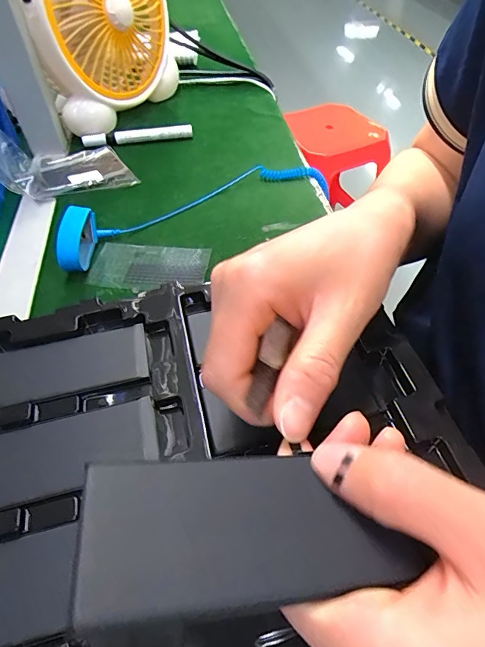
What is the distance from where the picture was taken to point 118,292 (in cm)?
35.9

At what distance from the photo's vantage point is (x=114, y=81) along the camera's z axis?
1.859 ft

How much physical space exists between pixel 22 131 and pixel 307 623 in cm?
67.7

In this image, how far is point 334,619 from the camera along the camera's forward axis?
9.7 cm

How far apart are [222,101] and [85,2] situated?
0.212m

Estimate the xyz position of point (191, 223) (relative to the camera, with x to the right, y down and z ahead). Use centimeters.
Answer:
(-5.5, -10.6, 42.6)

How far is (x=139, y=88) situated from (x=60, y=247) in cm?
33.6

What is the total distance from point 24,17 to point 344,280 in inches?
18.34

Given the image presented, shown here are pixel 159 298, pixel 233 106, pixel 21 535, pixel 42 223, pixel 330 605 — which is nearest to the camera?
pixel 330 605

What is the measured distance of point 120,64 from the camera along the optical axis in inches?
21.56

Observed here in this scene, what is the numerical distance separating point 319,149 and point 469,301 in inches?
43.47

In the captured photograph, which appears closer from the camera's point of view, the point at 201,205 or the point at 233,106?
the point at 201,205

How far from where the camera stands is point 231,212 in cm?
43.1

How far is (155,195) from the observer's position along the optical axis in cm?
45.6

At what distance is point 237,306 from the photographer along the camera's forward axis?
6.26 inches

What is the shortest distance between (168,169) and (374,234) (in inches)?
14.70

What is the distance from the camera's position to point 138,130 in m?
0.515

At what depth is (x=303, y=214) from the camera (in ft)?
1.400

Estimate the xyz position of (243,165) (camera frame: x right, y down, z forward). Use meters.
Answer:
(0.001, -0.198, 0.500)

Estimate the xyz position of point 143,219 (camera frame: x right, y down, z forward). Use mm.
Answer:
(-108, -113, 435)

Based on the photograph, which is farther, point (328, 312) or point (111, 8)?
point (111, 8)

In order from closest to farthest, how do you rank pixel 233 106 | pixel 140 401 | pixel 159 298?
pixel 140 401, pixel 159 298, pixel 233 106
